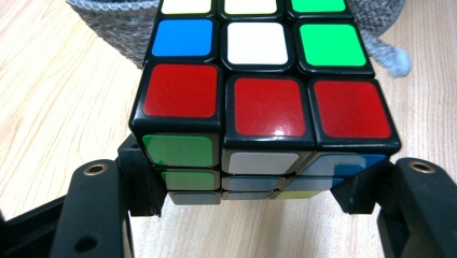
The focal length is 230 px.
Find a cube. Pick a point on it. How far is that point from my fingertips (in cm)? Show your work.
Where the fingertips would meet: pixel (249, 133), depth ≈ 11.2 cm
Cube: pixel (268, 139), depth ≈ 5.8 cm
Ahead = object depth - fingertip depth = 5.8 - 11.2 = -5.4 cm
Right of the fingertips ≈ 0.0 cm
Down from the fingertips ≈ 0.1 cm
Distance = sqrt(ahead^2 + right^2 + down^2) = sqrt((-5.4)^2 + 0.0^2 + 0.1^2) = 5.4 cm
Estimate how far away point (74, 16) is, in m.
0.25
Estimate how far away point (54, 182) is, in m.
0.17
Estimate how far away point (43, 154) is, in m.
0.18
